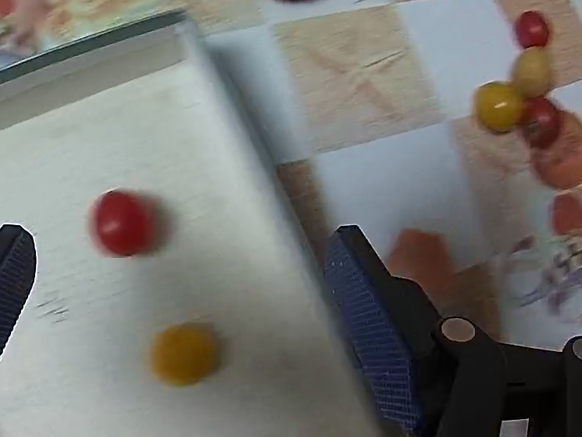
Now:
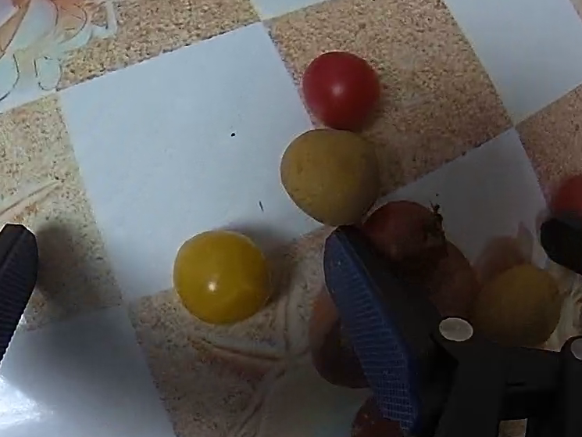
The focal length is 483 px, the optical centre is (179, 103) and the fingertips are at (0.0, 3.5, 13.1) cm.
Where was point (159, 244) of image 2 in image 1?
[459, 92]
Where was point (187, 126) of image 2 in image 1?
[464, 35]
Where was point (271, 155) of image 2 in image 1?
[502, 59]
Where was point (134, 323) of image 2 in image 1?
[450, 132]
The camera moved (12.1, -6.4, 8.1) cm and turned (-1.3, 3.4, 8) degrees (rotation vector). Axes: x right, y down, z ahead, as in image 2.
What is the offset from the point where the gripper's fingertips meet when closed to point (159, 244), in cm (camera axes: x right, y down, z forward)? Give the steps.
In image 1: (459, 92)
Lens distortion: too large to triangulate
Depth by eye ≈ 12.3 cm
Right of the camera = (x − centre x) × depth ÷ focal length = (159 − 179) × 12.3 ÷ 483 = -0.5 cm
Down from the camera = (y − centre y) × depth ÷ focal length = (244 − 103) × 12.3 ÷ 483 = 3.6 cm
From the fingertips = (right, down, depth) − fingertips = (-0.5, 3.6, 12.3) − (0.0, 3.5, 13.1) = (-0.5, 0.1, -0.8) cm
Is that point where the fingertips would close? yes
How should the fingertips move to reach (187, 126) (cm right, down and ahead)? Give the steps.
In image 1: (464, 35)
Lens distortion: too large to triangulate
Depth by eye ≈ 13.5 cm
Right of the camera = (x − centre x) × depth ÷ focal length = (187 − 179) × 13.5 ÷ 483 = 0.2 cm
Down from the camera = (y − centre y) × depth ÷ focal length = (126 − 103) × 13.5 ÷ 483 = 0.6 cm
From the fingertips = (right, down, depth) − fingertips = (0.2, 0.6, 13.5) − (0.0, 3.5, 13.1) = (0.2, -2.9, 0.4) cm
Is that point where the fingertips would close? no
